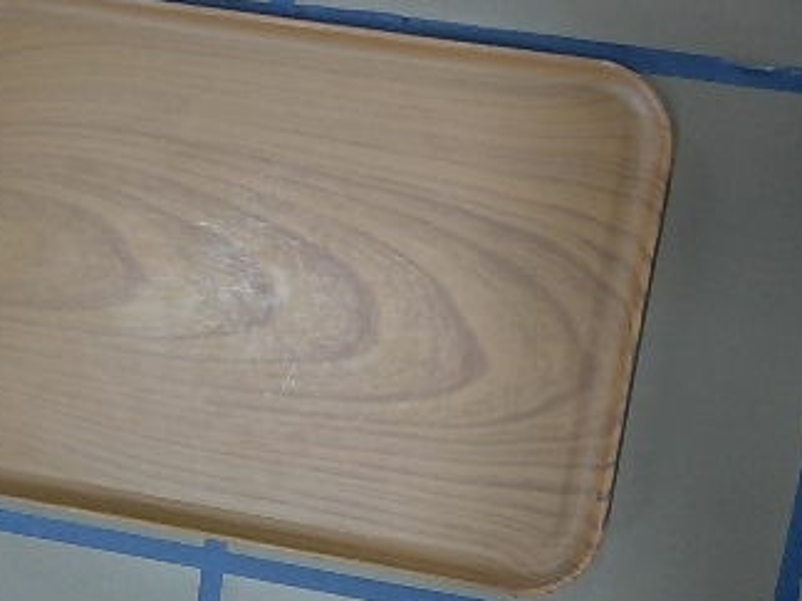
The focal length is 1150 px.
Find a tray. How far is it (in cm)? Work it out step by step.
Pixel: (278, 285)
Edges: (239, 540), (309, 25)
Size in the image = sqrt((309 - 239)**2 + (540 - 25)**2) = 520 px
Physical size ~ 22.5 cm
Distance from the camera = focal length * physical size / size in the image = 1150 * 22.5 / 520 = 49.8 cm
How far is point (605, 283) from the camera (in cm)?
46.8
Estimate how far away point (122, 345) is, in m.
0.50
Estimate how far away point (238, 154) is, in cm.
48.1
